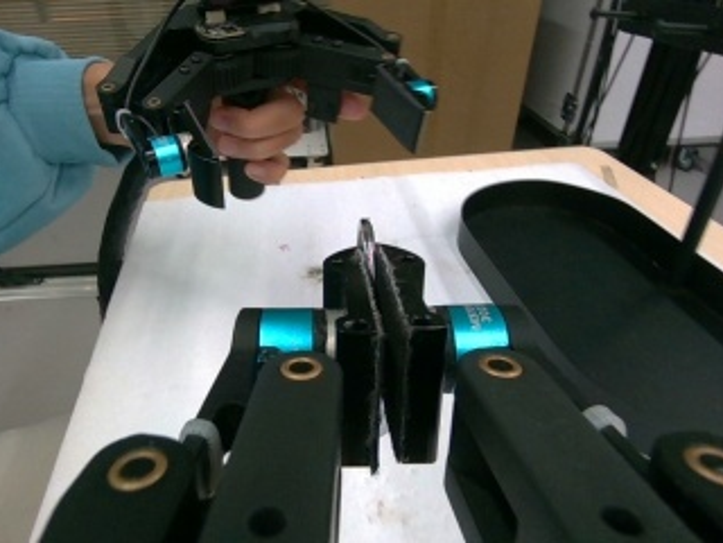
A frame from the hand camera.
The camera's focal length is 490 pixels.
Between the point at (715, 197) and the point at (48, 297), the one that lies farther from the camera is the point at (48, 297).
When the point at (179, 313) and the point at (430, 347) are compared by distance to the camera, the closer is the point at (430, 347).
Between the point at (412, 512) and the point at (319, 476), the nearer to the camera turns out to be the point at (319, 476).
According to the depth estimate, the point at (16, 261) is 1.559 meters from the camera.
